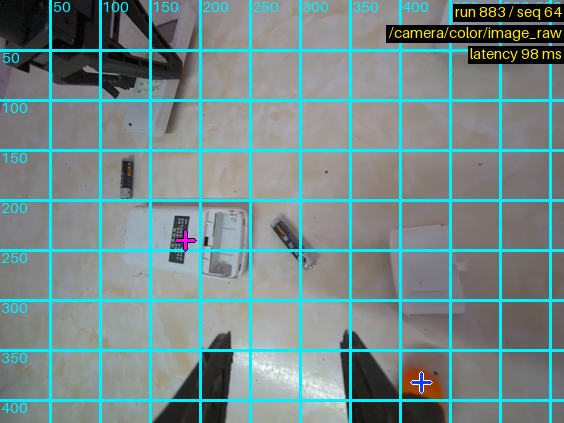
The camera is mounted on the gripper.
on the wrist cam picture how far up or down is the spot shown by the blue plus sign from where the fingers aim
down by 0.044 m

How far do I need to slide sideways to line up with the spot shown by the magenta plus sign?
left by 0.080 m

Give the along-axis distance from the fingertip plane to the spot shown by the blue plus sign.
0.011 m

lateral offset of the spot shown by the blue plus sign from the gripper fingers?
right by 0.074 m

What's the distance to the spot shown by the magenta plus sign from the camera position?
0.198 m

